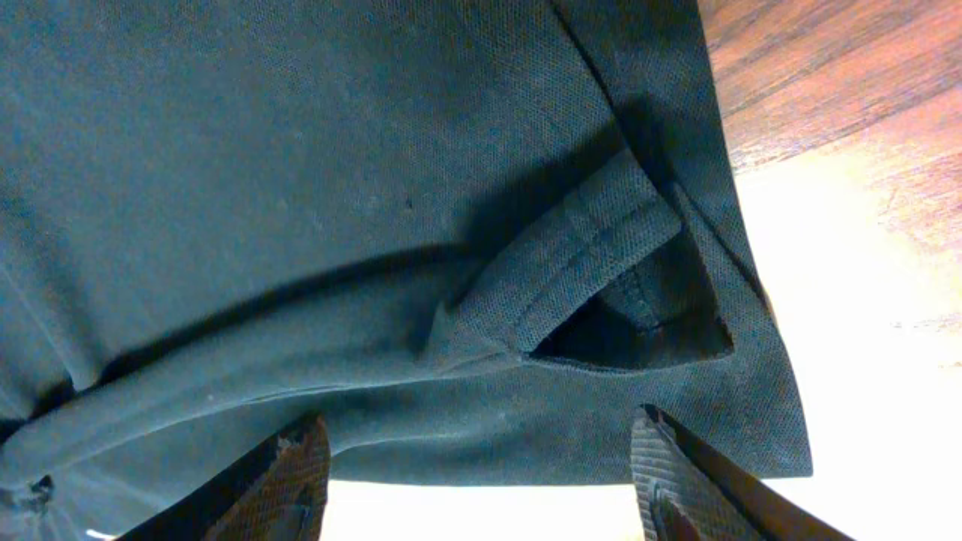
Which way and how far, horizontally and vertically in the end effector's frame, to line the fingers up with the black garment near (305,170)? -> Move 55 mm left and 35 mm up.
